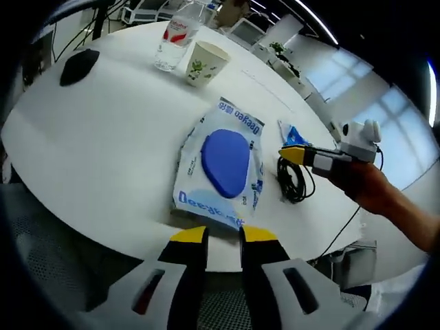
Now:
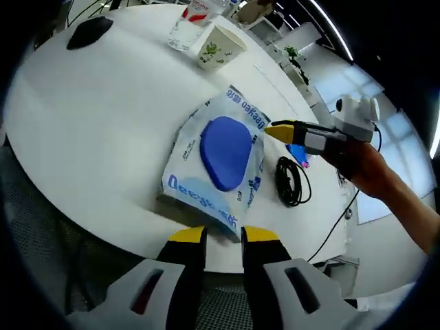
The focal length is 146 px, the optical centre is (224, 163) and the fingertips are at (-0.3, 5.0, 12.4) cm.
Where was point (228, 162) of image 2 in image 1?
[230, 171]
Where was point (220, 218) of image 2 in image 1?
[229, 222]
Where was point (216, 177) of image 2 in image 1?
[220, 187]
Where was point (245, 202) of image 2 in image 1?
[250, 205]
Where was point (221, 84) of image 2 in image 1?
[211, 98]
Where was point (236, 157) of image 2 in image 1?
[236, 165]
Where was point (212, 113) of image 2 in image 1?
[208, 129]
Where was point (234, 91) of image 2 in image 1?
[225, 103]
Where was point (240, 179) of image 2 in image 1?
[243, 185]
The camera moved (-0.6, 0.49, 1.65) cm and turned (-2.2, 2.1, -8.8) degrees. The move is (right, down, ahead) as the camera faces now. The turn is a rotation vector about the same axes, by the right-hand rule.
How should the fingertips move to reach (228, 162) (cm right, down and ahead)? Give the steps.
In image 1: (230, 171)
Lens distortion: small
Without the rotation = (230, 171) rotated by (2.2, -2.1, 8.8) degrees = (224, 166)
Parallax in x = 224 - 228 = -4 px, too small to triangulate
Depth ≈ 17.4 cm
Right of the camera = (x - centre x) × depth / focal length = (228 - 224) × 17.4 / 146 = 0.5 cm
Down from the camera = (y - centre y) × depth / focal length = (162 - 163) × 17.4 / 146 = -0.1 cm
From the fingertips = (right, down, depth) - fingertips = (0.5, -0.1, 17.4) - (-0.3, 5.0, 12.4) = (0.8, -5.1, 5.0) cm
Between the fingers? no
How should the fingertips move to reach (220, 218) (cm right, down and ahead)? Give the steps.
In image 1: (229, 222)
Lens distortion: small
Without the rotation = (229, 222) rotated by (2.2, -2.1, 8.8) degrees = (215, 215)
Parallax in x = 215 - 220 = -5 px, too small to triangulate
Depth ≈ 12.4 cm
Right of the camera ≈ -0.3 cm
Down from the camera ≈ 4.9 cm
From the fingertips = (right, down, depth) - fingertips = (-0.3, 4.9, 12.4) - (-0.3, 5.0, 12.4) = (0.0, -0.1, 0.0) cm
Between the fingers? yes
